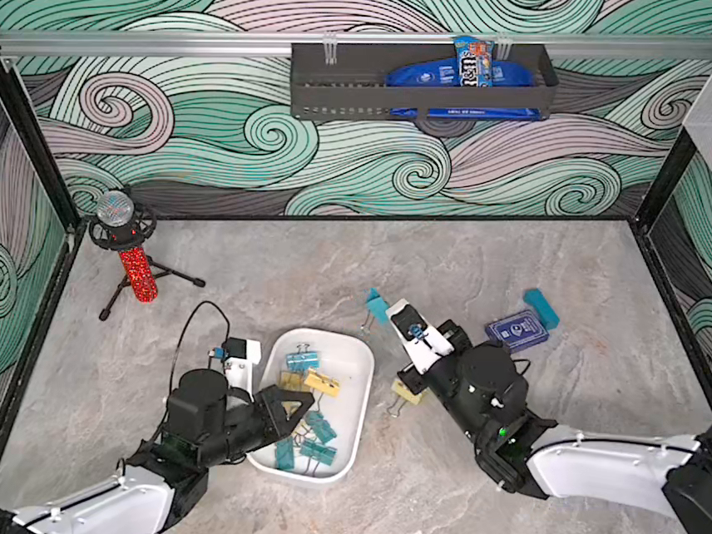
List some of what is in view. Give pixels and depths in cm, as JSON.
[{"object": "teal small box", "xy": [547, 315], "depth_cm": 106.6}, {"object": "blue snack packet", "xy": [474, 55], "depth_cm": 92.1}, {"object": "red sequin microphone", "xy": [121, 225], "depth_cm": 87.6}]
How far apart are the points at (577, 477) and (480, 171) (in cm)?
73.0
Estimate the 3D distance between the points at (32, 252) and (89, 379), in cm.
29.9
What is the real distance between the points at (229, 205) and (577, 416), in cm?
75.7
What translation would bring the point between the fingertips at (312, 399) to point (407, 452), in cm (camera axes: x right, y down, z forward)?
14.3, 9.5, 7.2
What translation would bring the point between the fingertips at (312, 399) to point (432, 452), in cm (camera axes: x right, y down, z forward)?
18.1, 9.5, 7.1
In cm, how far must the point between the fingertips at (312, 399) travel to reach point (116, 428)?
32.5
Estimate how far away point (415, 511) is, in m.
0.863
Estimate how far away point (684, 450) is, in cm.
50.4
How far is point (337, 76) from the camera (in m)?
0.972
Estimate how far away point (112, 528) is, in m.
0.546
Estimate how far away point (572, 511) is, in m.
0.860
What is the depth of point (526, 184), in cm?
122.1
